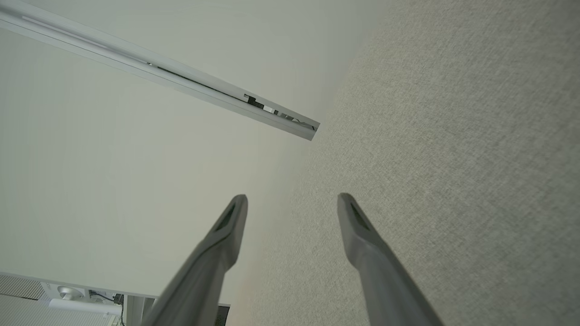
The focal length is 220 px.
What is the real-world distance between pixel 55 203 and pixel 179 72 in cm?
65.0

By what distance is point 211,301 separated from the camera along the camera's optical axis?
6.7 centimetres

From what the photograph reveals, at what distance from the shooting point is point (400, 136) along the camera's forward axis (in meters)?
0.200

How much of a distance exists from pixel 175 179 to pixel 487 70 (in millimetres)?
815

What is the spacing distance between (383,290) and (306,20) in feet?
2.248

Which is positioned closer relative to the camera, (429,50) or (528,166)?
(528,166)

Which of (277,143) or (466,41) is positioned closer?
(466,41)

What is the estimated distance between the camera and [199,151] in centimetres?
72.9

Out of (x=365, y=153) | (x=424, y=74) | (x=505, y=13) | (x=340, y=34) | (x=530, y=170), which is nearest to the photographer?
(x=530, y=170)

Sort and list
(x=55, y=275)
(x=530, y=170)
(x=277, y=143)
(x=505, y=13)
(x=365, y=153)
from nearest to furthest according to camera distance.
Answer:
(x=530, y=170), (x=505, y=13), (x=365, y=153), (x=277, y=143), (x=55, y=275)

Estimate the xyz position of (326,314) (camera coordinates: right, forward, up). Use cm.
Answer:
(3.7, 21.7, -13.3)

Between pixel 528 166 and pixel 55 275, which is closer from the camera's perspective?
pixel 528 166

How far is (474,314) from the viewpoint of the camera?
4.52 inches

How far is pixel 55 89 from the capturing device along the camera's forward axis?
0.589 m

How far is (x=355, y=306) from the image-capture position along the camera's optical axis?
18.7cm

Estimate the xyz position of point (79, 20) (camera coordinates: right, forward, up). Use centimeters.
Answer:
(-51.9, 52.5, 39.3)

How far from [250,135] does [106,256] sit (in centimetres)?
78.7

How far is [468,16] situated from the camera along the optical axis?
17.3 centimetres

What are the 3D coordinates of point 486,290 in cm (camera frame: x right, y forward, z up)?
(10.5, 11.3, -5.9)

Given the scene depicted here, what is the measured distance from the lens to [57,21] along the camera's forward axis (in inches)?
20.32

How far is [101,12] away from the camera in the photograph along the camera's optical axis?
1.720 feet

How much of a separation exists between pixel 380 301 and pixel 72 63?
85.3 centimetres
